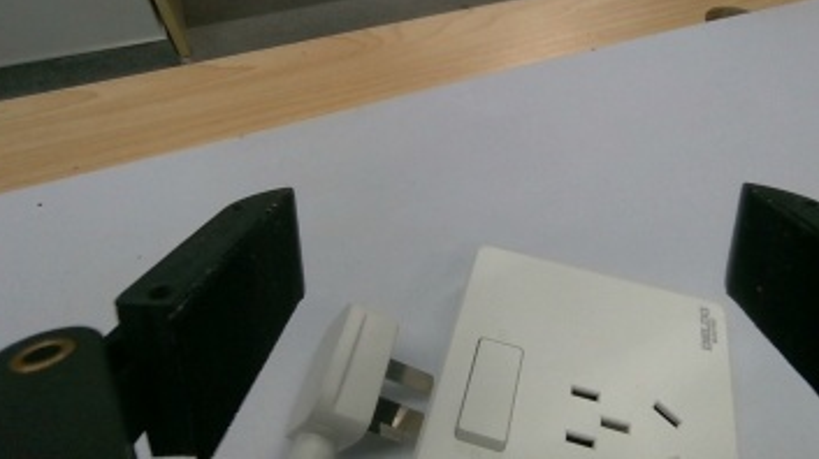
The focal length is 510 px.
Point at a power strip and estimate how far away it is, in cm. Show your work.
Pixel: (588, 369)
Opposite edges: (448, 353), (727, 353)
Size in pixels = 727 − 448 = 279 px
Real size ≈ 8.6 cm
Depth = focal length × real size ÷ size in pixels = 510 × 8.6 ÷ 279 = 15.7 cm
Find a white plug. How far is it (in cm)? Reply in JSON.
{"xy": [344, 409], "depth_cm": 13.1}
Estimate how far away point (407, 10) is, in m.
1.47
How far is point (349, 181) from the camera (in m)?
0.23
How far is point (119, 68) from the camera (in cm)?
118.8
